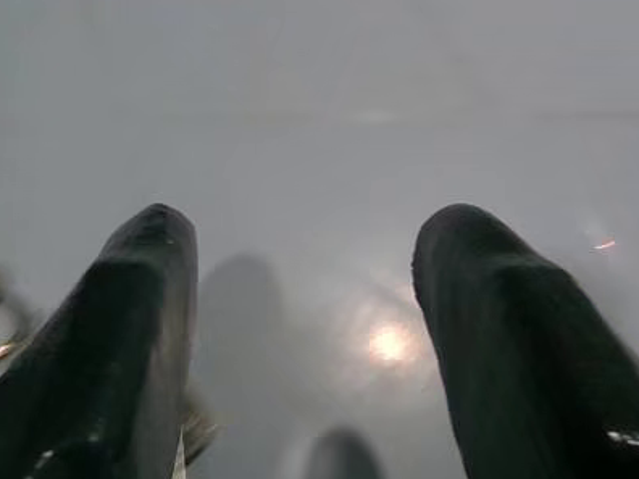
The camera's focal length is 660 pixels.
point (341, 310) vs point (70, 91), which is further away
point (70, 91)
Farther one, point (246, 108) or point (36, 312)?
point (246, 108)
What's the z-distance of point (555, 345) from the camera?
2.7 inches
